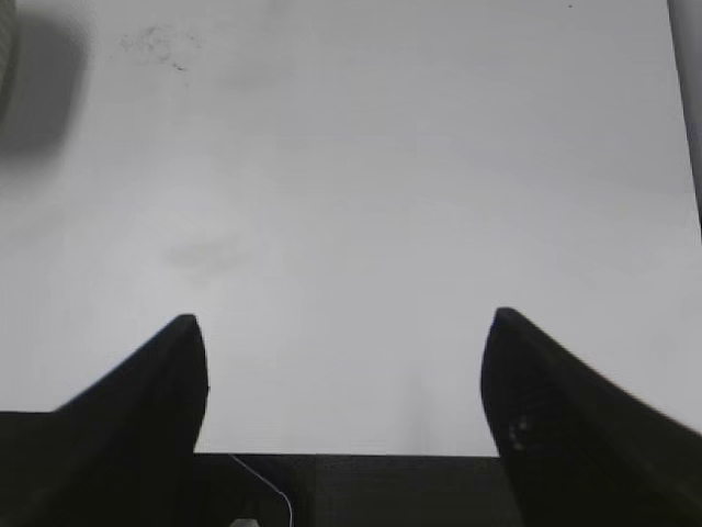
- How much more distant than the surface at <188, 356> is the surface at <536, 91>? Give it in cm.
- 32.1 cm.
- Find the distance between the surface at <317, 354> and the camera. Give it in cm.
- 36.4 cm.
- What's the straight distance from the surface at <536, 91> over to the surface at <410, 417>? Give it in cm.
- 26.8 cm.
- Say which is nearer to the lens: the surface at <377, 427> or the surface at <85, 22>.
- The surface at <377, 427>.
- the depth at the surface at <542, 108>? Give it in cm.
- 42.4 cm.
